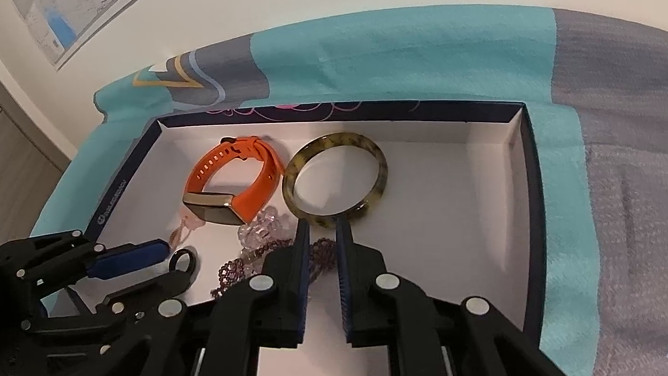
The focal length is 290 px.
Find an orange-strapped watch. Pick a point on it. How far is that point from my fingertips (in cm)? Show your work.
Where the fingertips would meet: at (321, 235), depth ~ 12.9 cm
Orange-strapped watch: at (225, 208), depth ~ 15.9 cm
Forward = object depth - fingertip depth = 15.9 - 12.9 = 3.0 cm
Right of the fingertips ~ -5.4 cm
Down from the fingertips ~ -0.6 cm
Total distance = sqrt(forward**2 + right**2 + down**2) = sqrt(3.0**2 + (-5.4)**2 + (-0.6)**2) = 6.2 cm
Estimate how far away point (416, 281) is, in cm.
11.9
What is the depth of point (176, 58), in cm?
31.0
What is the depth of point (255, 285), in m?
0.074
